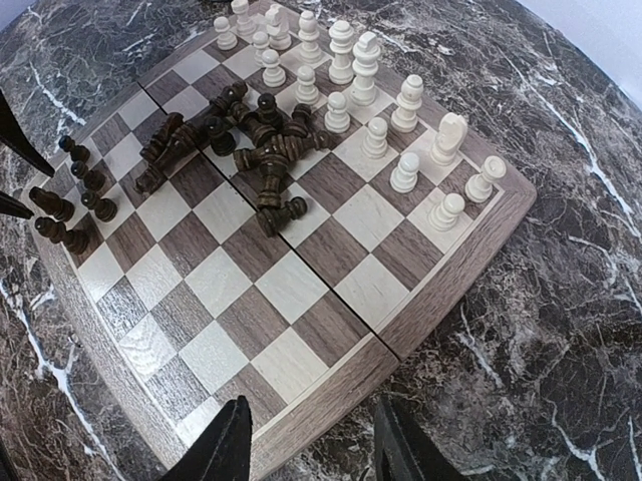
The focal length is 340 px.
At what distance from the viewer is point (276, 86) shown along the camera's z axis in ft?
0.74

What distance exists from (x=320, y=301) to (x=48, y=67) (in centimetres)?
44.1

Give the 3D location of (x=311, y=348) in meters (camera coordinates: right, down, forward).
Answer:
(0.000, 0.056, 0.174)

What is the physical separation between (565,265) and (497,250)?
0.07 m

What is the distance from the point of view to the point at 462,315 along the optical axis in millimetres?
197

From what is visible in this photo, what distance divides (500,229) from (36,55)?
0.58 metres

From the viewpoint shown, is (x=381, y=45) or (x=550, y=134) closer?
(x=550, y=134)

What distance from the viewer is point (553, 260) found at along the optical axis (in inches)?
7.96

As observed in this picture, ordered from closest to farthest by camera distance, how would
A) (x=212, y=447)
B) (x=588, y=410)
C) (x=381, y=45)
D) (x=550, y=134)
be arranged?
1. (x=212, y=447)
2. (x=588, y=410)
3. (x=550, y=134)
4. (x=381, y=45)

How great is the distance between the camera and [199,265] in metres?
0.19

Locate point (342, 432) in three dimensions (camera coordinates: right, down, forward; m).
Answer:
(0.018, 0.113, 0.181)

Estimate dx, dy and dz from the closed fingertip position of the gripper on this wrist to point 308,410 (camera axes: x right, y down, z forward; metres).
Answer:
(-0.002, 0.036, 0.070)

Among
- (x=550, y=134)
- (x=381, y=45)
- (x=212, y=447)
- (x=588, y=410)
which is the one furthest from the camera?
(x=381, y=45)

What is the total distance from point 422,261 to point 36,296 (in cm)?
29.2

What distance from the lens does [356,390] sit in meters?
0.17

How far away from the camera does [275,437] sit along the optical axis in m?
0.16

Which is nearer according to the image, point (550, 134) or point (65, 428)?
point (65, 428)

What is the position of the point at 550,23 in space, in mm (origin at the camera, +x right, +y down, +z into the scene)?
(288, -263, 287)

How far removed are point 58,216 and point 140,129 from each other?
8.8cm

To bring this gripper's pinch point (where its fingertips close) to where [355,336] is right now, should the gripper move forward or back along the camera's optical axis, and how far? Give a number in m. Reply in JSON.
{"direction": "forward", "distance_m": 0.080}

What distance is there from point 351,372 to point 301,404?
3.1 cm

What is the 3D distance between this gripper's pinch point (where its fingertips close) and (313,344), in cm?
8.1

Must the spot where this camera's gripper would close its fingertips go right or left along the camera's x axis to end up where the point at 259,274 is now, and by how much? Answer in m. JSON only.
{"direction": "left", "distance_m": 0.029}

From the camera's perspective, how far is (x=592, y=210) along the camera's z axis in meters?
0.21

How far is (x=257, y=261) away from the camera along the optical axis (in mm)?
189

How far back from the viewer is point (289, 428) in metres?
0.16

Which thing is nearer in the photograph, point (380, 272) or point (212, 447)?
point (212, 447)
